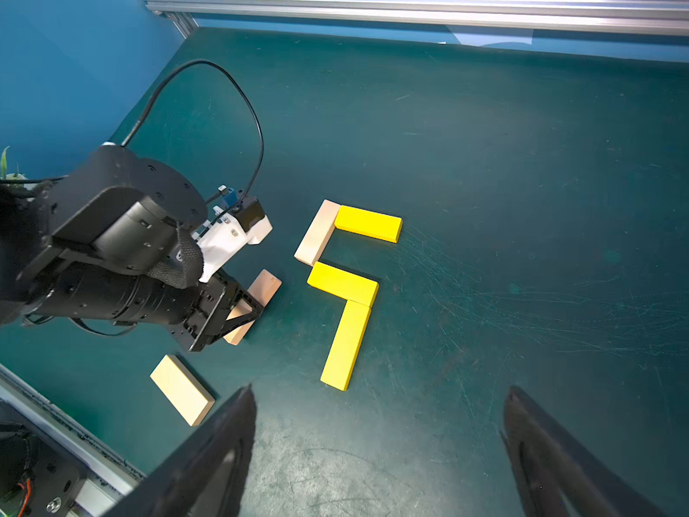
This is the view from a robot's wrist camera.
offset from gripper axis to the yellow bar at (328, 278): left by 0.060m, down by 0.115m
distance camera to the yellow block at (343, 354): 0.344m
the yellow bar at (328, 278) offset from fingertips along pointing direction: 0.261m
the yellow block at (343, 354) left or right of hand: left
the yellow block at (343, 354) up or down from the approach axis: down
